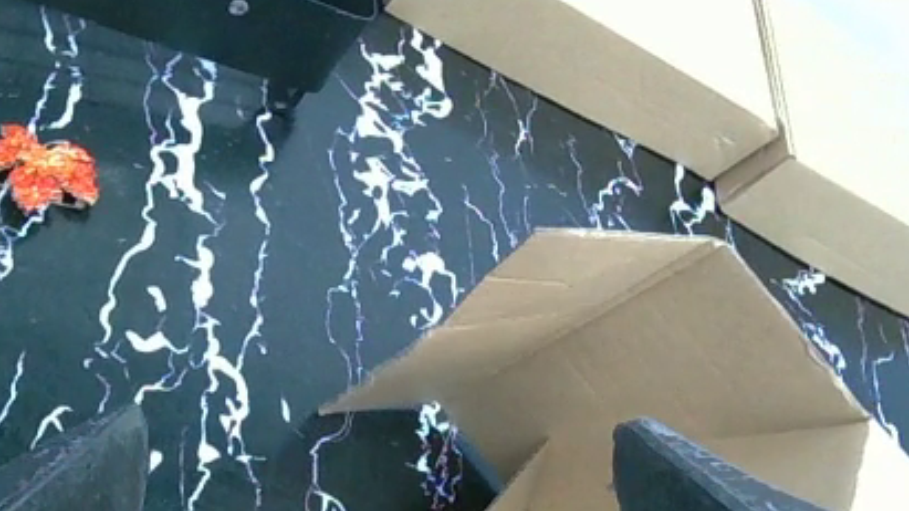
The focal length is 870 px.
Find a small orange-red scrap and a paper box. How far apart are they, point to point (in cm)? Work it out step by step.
Small orange-red scrap: pixel (49, 175), depth ≈ 33.8 cm
Paper box: pixel (874, 189), depth ≈ 57.6 cm
Difference across the image ≈ 46.0 cm
Depth difference = 57.6 - 33.8 = 23.8 cm
Total distance = sqrt(difference across the image^2 + depth difference^2) = sqrt(46.0^2 + 23.8^2) = 51.8 cm
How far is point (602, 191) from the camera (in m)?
0.53
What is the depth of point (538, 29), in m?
0.50
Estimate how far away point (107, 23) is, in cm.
36.0
